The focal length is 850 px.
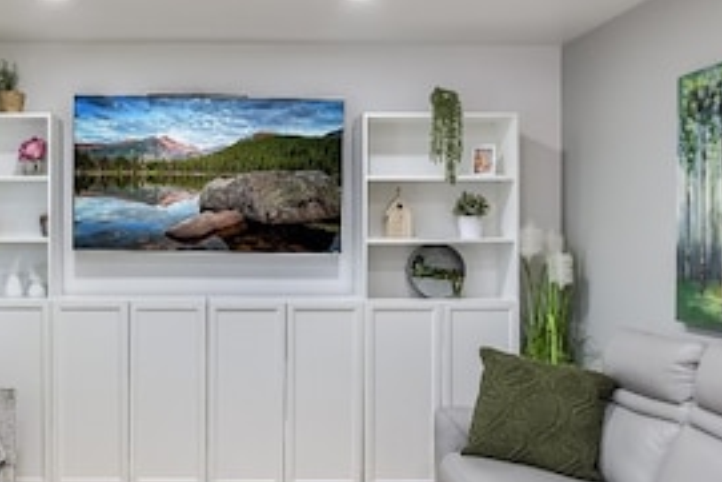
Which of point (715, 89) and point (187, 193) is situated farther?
point (187, 193)

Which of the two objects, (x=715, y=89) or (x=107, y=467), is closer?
(x=715, y=89)

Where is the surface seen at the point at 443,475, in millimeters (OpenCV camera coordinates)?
(314, 963, 3646)

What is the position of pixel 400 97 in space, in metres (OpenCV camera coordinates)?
(0.19, -0.80, 4.81)

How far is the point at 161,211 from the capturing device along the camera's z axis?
4.44 m

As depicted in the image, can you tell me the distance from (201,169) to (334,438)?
5.11ft

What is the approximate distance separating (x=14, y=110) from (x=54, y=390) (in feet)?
4.86

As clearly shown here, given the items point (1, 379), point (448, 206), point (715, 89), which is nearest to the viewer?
point (715, 89)

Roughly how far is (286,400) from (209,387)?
1.31 feet

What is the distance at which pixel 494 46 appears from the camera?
4.90 metres

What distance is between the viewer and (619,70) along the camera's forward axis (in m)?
4.32

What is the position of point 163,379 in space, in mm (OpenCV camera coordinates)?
(-1010, 705, 4240)

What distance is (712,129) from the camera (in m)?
3.50

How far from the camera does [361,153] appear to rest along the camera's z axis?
4588 millimetres

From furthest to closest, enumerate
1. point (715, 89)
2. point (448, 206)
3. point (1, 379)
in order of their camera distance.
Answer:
point (448, 206), point (1, 379), point (715, 89)

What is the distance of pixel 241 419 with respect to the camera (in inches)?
170

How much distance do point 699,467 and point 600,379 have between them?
2.27 ft

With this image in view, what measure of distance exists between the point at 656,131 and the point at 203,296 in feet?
7.32

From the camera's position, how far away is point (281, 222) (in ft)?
14.9

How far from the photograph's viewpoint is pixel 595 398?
3.53 meters

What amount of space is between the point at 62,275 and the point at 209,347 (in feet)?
3.08

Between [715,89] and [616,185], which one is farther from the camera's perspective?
[616,185]

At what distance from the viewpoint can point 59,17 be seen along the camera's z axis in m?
3.88
